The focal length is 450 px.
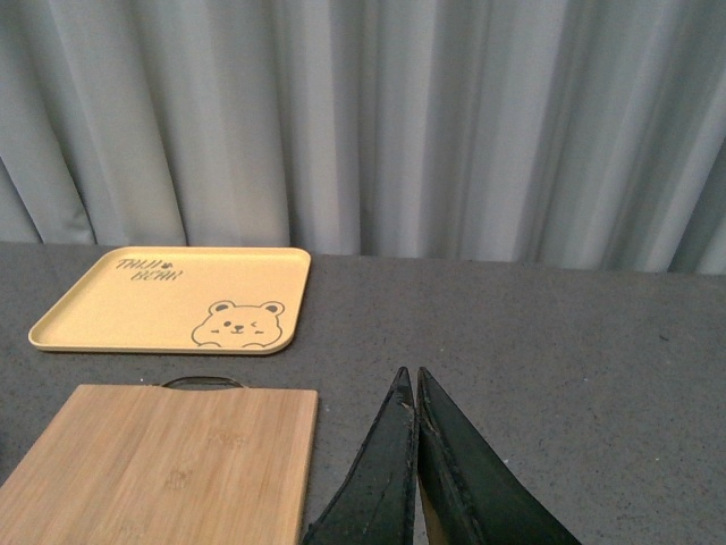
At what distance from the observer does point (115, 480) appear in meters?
0.360

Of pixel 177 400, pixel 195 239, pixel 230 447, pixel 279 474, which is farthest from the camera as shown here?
pixel 195 239

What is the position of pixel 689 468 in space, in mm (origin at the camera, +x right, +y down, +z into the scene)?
(280, 164, 386)

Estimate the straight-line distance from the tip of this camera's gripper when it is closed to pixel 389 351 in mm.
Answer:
418

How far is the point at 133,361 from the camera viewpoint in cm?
50.1

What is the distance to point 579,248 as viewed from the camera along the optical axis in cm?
67.9

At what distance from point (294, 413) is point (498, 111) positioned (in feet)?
1.508

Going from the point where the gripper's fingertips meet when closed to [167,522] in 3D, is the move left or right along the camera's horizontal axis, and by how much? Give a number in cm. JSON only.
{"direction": "left", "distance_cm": 15.2}

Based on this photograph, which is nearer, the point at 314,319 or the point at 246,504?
the point at 246,504

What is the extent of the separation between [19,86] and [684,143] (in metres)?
0.871

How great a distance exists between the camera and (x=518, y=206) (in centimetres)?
64.2

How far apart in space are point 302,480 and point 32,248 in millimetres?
641

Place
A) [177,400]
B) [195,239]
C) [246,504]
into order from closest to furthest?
1. [246,504]
2. [177,400]
3. [195,239]

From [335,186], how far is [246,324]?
0.235 m

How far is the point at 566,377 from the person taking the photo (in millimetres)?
477

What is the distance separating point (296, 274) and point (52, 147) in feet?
1.281

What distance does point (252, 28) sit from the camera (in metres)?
0.544

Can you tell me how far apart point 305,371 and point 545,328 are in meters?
0.292

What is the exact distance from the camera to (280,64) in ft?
1.941

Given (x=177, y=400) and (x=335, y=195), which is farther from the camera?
(x=335, y=195)

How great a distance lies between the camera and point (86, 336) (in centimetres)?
53.2

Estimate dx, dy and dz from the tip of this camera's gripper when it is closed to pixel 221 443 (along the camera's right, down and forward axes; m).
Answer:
(-0.130, 0.121, 0.288)

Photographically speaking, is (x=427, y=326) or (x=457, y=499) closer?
(x=457, y=499)

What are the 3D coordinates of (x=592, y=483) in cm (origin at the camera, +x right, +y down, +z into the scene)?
(19.1, 17.1, 37.3)

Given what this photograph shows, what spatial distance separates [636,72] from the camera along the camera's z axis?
21.08 inches

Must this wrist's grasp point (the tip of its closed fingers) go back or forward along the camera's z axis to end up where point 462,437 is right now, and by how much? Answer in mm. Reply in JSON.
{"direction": "back", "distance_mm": 25}

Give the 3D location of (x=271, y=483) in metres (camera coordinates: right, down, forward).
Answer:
(-0.072, 0.161, 0.353)
